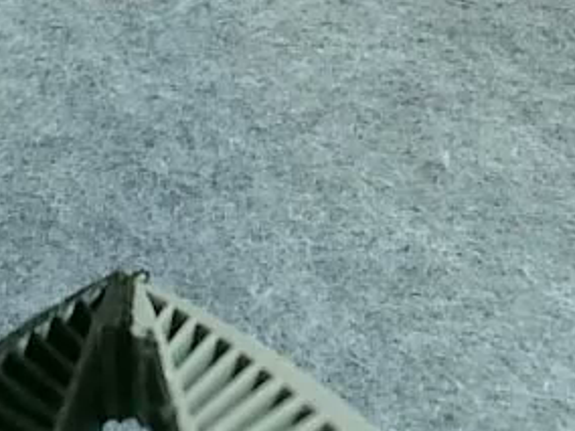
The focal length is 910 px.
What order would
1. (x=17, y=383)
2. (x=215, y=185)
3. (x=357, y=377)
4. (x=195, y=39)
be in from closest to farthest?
1. (x=17, y=383)
2. (x=357, y=377)
3. (x=215, y=185)
4. (x=195, y=39)

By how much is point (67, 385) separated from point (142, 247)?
0.354ft

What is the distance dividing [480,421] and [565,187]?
69mm

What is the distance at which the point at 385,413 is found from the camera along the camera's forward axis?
0.202m

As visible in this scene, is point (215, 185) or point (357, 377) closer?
point (357, 377)

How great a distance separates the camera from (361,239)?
8.85 inches

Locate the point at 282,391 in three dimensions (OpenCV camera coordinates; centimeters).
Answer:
(-0.1, 2.0, 10.7)

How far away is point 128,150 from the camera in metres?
0.231

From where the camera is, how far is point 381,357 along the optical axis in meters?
0.209

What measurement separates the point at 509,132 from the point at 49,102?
0.400 feet

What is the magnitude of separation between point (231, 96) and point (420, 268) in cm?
6.8

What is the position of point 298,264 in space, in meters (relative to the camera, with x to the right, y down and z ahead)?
(0.003, 0.011, 0.219)

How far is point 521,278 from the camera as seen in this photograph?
0.224m

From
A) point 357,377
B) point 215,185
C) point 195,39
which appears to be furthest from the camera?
point 195,39

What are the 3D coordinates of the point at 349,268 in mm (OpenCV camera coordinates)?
(14, 12, 220)

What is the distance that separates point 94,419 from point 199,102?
141mm

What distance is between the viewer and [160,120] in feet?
0.781

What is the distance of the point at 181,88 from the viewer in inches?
9.64

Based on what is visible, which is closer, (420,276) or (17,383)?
(17,383)

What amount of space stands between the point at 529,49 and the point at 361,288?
0.312 ft

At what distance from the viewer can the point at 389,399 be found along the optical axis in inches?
8.01

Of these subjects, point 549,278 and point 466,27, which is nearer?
point 549,278

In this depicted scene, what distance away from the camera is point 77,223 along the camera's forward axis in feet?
0.716
